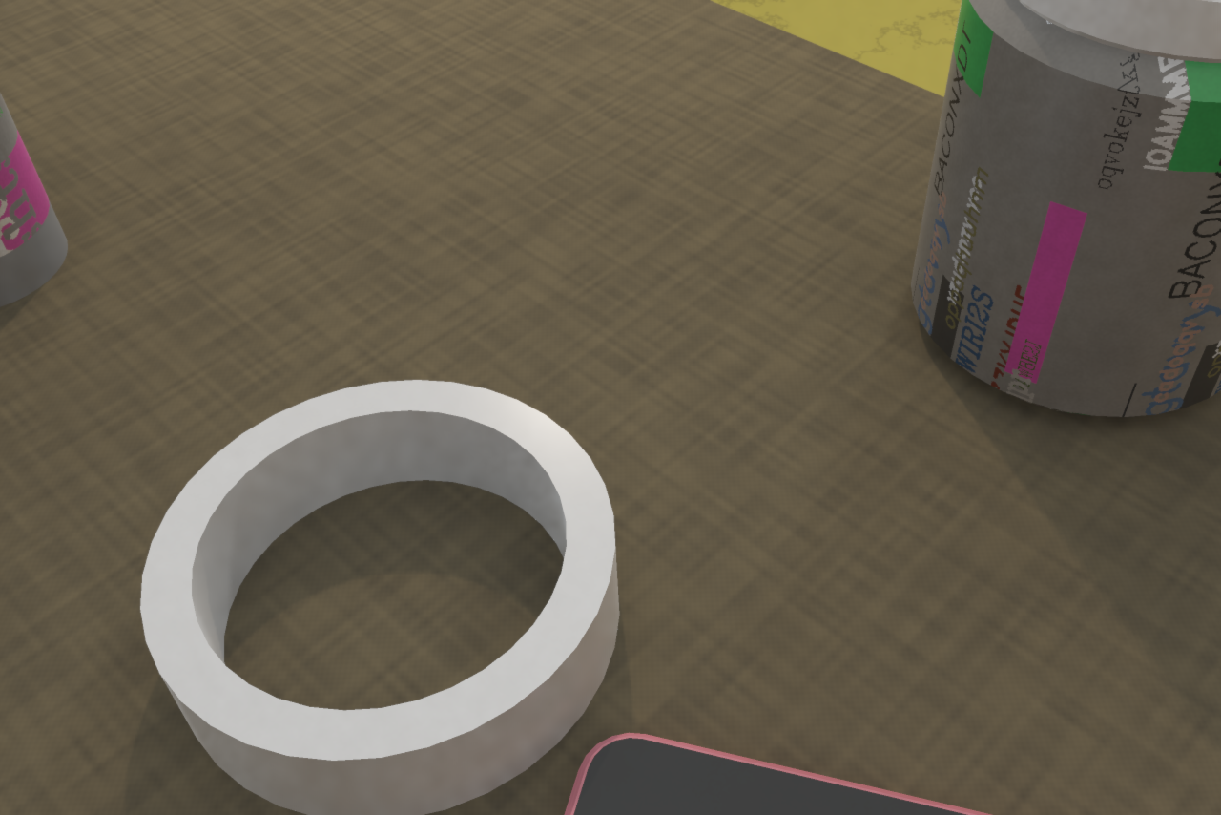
Between the spot at pixel 406,535 and the spot at pixel 1169,90, the nearer to the camera turns out to be the spot at pixel 1169,90.
The camera sees the spot at pixel 1191,135 at a depth of 9.1 in.
Between the spot at pixel 566,441 and the spot at pixel 249,728, the one lying at greater depth is the spot at pixel 566,441.
The spot at pixel 1119,143 lies at roughly 9.3 in from the camera.
